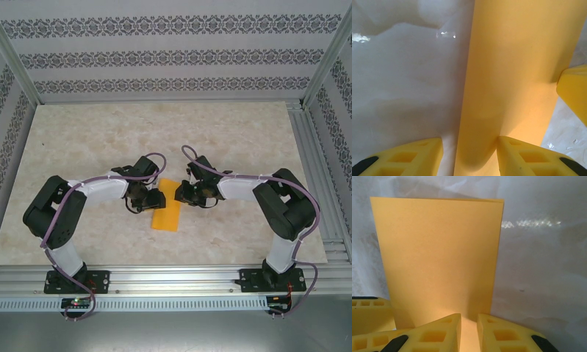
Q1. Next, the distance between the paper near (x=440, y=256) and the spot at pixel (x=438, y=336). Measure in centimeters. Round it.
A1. 5 centimeters

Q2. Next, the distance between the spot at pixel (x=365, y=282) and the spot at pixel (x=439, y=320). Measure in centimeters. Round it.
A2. 18 centimeters

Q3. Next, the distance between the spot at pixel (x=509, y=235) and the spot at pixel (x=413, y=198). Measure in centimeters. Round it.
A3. 7 centimeters

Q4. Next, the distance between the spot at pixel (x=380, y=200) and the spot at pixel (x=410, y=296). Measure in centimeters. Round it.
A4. 7 centimeters

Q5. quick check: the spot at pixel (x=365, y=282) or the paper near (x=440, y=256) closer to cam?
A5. the paper near (x=440, y=256)

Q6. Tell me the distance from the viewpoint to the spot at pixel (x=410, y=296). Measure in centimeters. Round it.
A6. 12 centimeters

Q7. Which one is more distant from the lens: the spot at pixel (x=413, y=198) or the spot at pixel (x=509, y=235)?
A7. the spot at pixel (x=413, y=198)

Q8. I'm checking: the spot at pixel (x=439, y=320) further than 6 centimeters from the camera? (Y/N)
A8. Y

